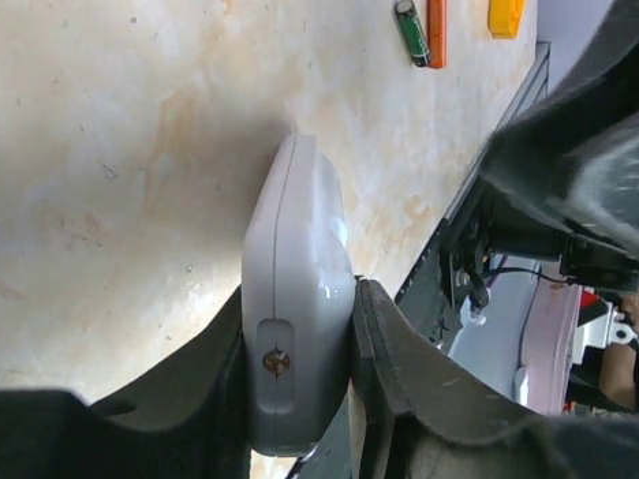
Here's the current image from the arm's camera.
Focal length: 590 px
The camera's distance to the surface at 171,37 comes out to 16.4 cm.
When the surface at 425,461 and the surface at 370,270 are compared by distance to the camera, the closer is the surface at 425,461.
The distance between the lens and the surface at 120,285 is 16.3 cm.
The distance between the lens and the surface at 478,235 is 47.8 cm.
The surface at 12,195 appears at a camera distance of 13.0 cm.
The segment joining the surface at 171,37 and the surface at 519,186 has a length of 11.5 cm.
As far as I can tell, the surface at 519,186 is 18.6 cm from the camera.
